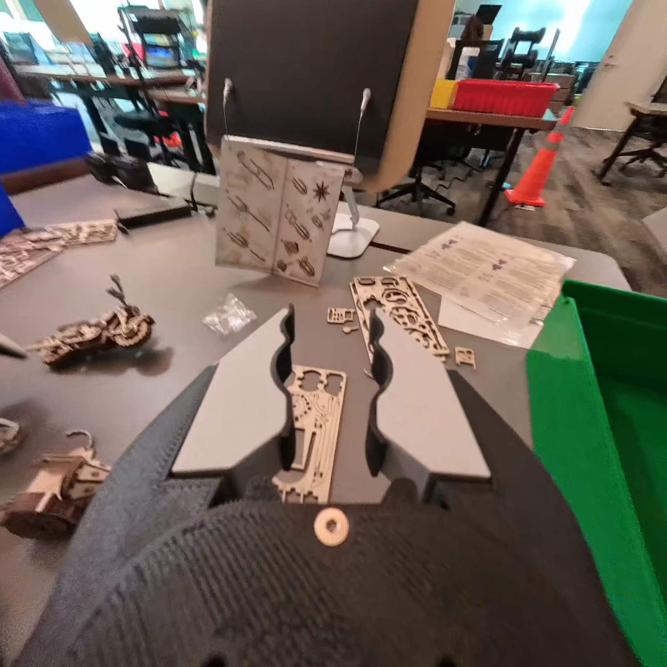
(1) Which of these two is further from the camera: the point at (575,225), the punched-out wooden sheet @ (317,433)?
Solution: the point at (575,225)
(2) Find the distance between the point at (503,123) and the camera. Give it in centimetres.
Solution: 127.5 centimetres
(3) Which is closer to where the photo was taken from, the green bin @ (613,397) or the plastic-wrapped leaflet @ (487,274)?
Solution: the green bin
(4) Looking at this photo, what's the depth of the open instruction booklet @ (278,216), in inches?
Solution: 16.6 inches
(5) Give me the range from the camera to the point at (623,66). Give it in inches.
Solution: 179.2 inches
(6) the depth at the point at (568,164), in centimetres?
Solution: 368.2 centimetres
